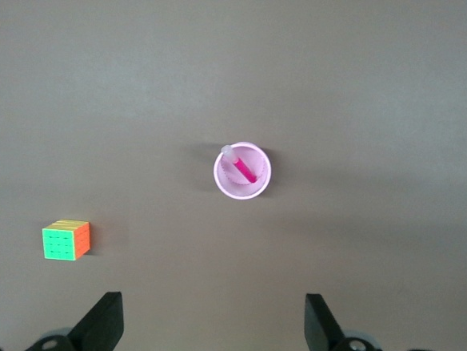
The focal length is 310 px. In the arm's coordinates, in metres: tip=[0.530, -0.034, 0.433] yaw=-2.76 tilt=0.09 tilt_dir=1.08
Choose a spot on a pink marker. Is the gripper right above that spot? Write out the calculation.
Pink marker: pixel (228, 151)
Going straight down, the gripper lands at: (244, 194)
Error right in the image ≈ -0.019 m
Error up in the image ≈ 0.081 m
Image right, in the arm's axes = (cos(yaw), sin(yaw)) = (cos(-2.76), sin(-2.76)) = (-0.928, -0.372)
Image up, in the arm's axes = (-sin(yaw), cos(yaw)) = (0.372, -0.928)
Move = error right × image right + error up × image up = -0.019 × (-0.928, -0.372) + 0.081 × (0.372, -0.928) = (0.048, -0.068) m
Goal = tip + move = (0.530, -0.034) + (0.048, -0.068) = (0.578, -0.102) m
Length of the move = √(0.048² + (-0.068)²) = 0.083 m
Lined up (within 0.02 m)? 0.083 ≥ 0.02, so no
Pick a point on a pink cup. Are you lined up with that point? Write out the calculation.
Pink cup: pixel (245, 191)
Going straight down, the gripper lands at: (244, 194)
Error right in the image ≈ 0.005 m
Error up in the image ≈ 0.012 m
Image right, in the arm's axes = (cos(yaw), sin(yaw)) = (cos(-2.76), sin(-2.76)) = (-0.928, -0.372)
Image up, in the arm's axes = (-sin(yaw), cos(yaw)) = (0.372, -0.928)
Move = error right × image right + error up × image up = 0.005 × (-0.928, -0.372) + 0.012 × (0.372, -0.928) = (0.000, -0.013) m
Goal = tip + move = (0.530, -0.034) + (0.000, -0.013) = (0.530, -0.047) m
Length of the move = √(0.000² + (-0.013)²) = 0.013 m
Lined up (within 0.02 m)? 0.013 < 0.02, so yes
